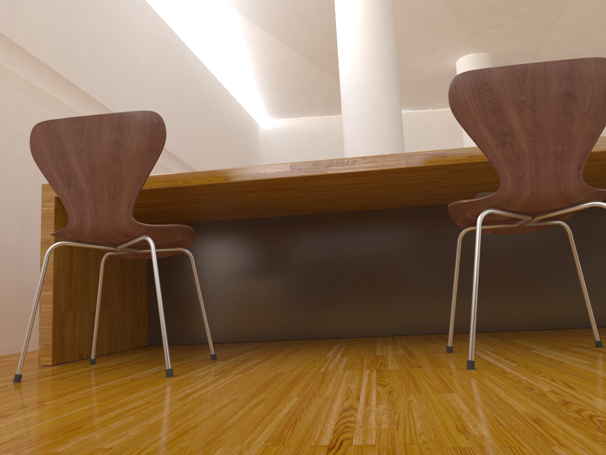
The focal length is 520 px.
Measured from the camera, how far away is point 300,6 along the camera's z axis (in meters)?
5.19

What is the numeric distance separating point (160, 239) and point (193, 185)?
0.29 metres

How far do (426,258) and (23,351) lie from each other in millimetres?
1578

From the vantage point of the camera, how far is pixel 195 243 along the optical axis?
2.44m

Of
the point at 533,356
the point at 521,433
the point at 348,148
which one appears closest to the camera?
the point at 521,433

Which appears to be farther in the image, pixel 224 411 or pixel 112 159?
pixel 112 159

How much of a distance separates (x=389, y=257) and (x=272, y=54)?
4.44 metres

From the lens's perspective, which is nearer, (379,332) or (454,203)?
(454,203)

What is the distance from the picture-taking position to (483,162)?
1.60 m

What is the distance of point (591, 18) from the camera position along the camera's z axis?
563 cm

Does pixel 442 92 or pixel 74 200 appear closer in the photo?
pixel 74 200

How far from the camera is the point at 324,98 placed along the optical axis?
748 centimetres

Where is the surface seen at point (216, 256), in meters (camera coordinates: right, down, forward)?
(-0.40, 0.13, 2.42)

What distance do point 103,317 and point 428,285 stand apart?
1344 millimetres

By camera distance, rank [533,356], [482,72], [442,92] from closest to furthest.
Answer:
[482,72] → [533,356] → [442,92]

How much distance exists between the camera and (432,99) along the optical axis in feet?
25.0

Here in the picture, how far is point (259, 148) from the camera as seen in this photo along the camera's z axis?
8.09 meters

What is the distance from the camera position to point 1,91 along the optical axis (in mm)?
2404

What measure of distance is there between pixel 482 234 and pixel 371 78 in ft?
5.69

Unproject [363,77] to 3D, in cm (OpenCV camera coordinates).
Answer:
(42, -104, 363)

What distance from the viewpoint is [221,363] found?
153cm

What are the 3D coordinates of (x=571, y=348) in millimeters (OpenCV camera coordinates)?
(753, 338, 1472)

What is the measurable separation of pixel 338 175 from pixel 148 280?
122cm
